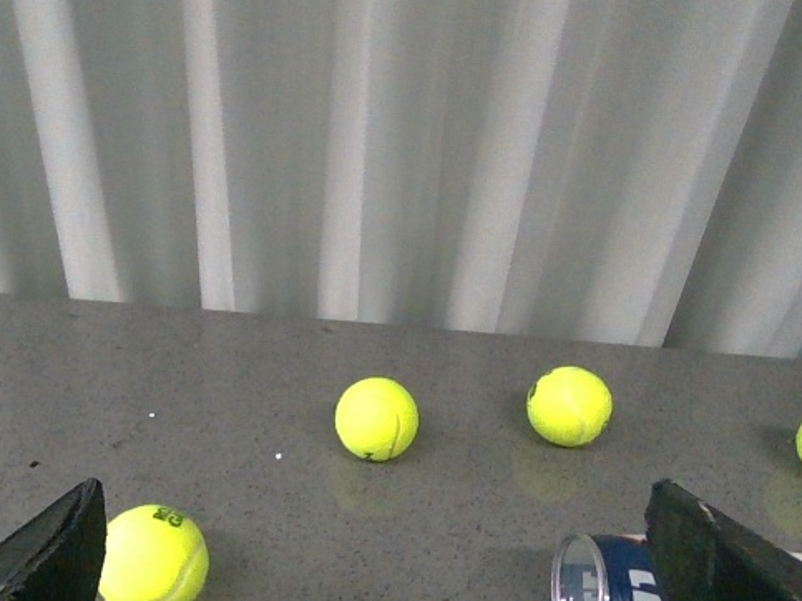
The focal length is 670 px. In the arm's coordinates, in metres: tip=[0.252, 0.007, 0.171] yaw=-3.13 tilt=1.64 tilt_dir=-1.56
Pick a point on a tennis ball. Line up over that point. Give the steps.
Tennis ball: pixel (153, 575)
Spot straight below the gripper: below the picture
Gap right in the picture ≈ -0.093 m
Gap up in the picture ≈ 0.206 m
Picture right, in the arm's axes = (cos(yaw), sin(yaw)) = (cos(-3.13), sin(-3.13)) = (-1.000, -0.012)
Picture up, in the arm's axes = (-sin(yaw), cos(yaw)) = (0.012, -1.000)
Move = gap right · picture right + gap up · picture up = -0.093 · (-1.000, -0.012) + 0.206 · (0.012, -1.000) = (0.095, -0.205) m
Target = tip + move = (0.252, 0.007) + (0.095, -0.205) = (0.347, -0.198) m
Length of the move = √(0.095² + (-0.205)²) = 0.226 m
Lined up already (within 0.02 m)? 0.226 ≥ 0.02, so no
